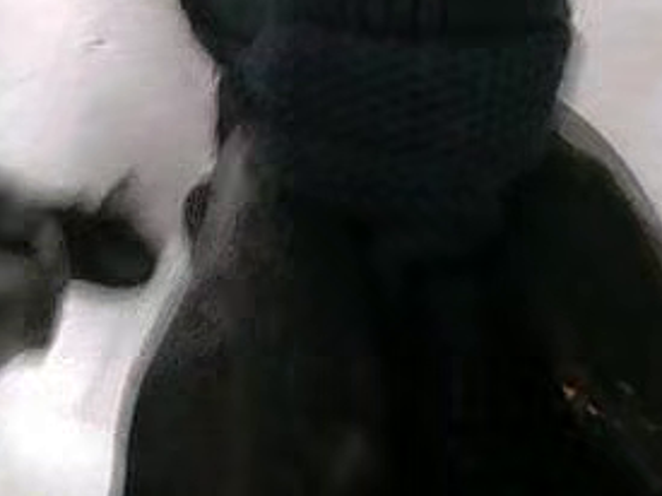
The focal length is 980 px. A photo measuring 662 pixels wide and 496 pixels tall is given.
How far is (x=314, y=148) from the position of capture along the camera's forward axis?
6.5 centimetres

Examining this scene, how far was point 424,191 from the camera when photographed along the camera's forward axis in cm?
6.4

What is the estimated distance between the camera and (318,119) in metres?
0.06

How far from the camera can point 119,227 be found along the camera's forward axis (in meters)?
0.72

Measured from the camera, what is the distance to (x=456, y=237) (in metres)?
0.07

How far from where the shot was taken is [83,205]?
729 mm

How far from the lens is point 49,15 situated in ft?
2.42

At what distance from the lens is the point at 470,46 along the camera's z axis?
6.2 centimetres

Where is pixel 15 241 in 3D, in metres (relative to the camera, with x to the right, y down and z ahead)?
(-0.151, -0.003, 0.457)

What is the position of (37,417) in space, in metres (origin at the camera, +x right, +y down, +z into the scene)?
(-0.227, 0.129, 0.752)

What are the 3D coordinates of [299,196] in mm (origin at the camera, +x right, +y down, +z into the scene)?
(-2, -4, 65)

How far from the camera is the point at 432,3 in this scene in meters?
0.06
